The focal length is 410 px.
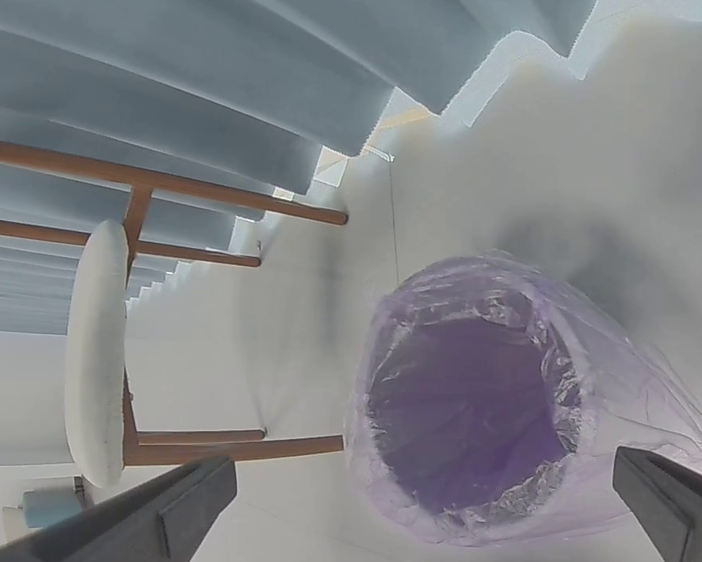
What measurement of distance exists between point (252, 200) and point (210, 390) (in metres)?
0.740

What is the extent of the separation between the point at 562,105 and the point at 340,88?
36.0 centimetres

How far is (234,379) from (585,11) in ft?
3.675

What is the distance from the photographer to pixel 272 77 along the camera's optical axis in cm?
59.1

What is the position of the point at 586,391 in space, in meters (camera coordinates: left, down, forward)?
(-0.155, 0.076, 0.241)

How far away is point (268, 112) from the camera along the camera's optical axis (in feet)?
2.056

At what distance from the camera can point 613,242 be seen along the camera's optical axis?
1.431 feet

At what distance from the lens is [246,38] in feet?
1.765

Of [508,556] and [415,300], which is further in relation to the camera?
[508,556]

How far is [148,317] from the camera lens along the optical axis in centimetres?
176.7

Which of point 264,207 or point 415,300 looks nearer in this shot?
point 415,300

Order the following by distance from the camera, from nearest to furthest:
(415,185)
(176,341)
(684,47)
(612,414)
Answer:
(612,414)
(684,47)
(415,185)
(176,341)

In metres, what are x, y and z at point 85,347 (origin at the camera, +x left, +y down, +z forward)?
(0.336, 0.083, 0.482)

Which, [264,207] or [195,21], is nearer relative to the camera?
[195,21]

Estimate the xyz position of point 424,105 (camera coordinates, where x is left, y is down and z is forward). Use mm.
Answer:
(-106, -271, 595)

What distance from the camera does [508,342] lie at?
0.382 m

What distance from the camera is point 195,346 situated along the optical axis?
4.370ft

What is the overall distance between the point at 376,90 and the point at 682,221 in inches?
21.01

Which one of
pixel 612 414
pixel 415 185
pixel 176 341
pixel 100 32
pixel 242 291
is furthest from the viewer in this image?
pixel 176 341

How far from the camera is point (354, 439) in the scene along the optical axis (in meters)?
0.410

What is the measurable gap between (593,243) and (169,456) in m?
0.620

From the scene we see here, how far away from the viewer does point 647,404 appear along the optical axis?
23.7 centimetres

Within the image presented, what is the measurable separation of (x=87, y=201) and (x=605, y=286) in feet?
3.329
